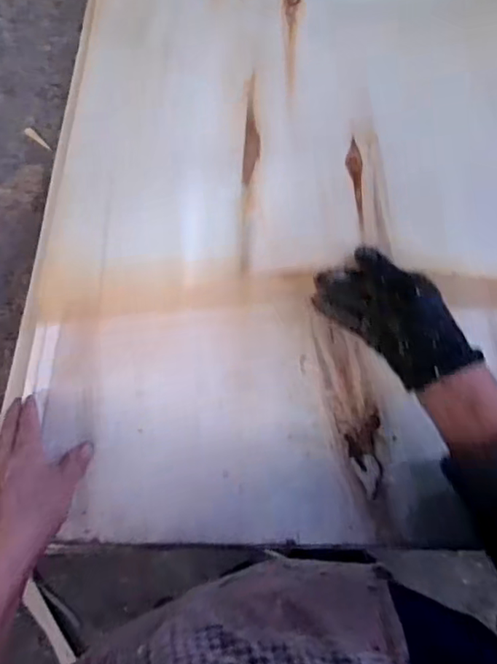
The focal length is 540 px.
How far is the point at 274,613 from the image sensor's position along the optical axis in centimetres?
37.5

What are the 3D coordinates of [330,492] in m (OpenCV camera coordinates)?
(0.068, 0.126, 0.512)

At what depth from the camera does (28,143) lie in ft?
2.36

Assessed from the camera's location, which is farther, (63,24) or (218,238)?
(63,24)

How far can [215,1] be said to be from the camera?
2.140ft

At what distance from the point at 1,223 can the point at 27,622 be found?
929mm

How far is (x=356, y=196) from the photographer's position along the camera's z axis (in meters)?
0.53

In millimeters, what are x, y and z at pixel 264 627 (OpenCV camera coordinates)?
(8, 159, 359)

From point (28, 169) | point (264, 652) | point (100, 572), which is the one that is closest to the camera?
point (264, 652)

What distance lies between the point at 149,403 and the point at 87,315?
0.11m

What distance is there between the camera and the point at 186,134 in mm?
573

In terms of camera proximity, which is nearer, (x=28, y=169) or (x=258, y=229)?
(x=258, y=229)

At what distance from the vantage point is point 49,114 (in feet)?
2.40

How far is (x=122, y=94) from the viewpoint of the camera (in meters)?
0.60

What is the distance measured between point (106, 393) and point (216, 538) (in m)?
0.16

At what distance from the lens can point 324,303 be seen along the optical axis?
1.687 ft

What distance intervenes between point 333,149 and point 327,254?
0.13m

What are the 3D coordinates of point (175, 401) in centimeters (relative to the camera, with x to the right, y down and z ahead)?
(-6.8, 5.5, 52.4)

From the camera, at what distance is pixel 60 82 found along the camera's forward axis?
2.439 feet

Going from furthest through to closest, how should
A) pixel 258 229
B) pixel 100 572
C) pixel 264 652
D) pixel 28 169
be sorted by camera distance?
pixel 100 572 → pixel 28 169 → pixel 258 229 → pixel 264 652

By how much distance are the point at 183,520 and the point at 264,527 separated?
68mm

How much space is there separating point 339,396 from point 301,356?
49 mm

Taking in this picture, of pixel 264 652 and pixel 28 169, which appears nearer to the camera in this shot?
pixel 264 652
